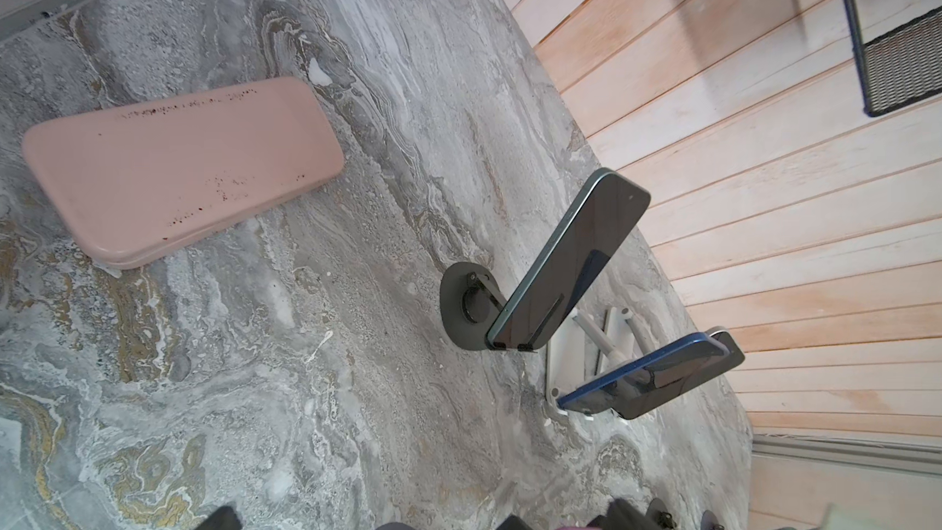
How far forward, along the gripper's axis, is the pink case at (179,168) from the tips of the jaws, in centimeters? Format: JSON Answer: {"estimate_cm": 16.1}
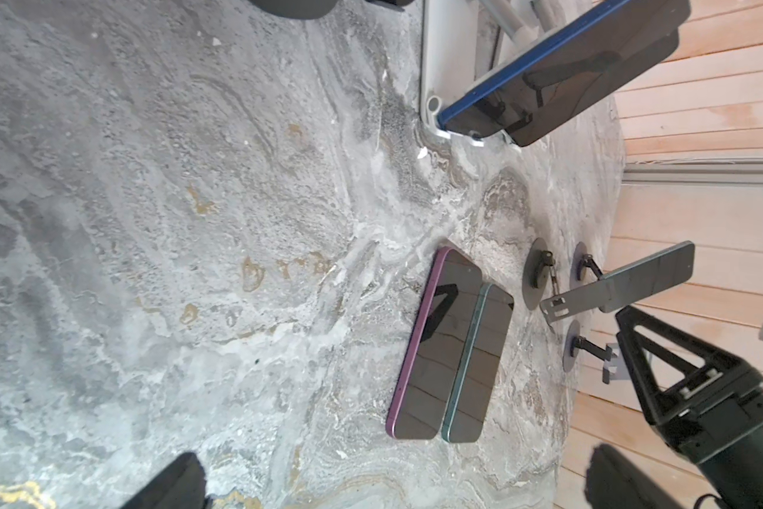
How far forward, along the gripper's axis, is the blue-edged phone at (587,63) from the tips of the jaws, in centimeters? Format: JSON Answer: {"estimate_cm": 20.8}
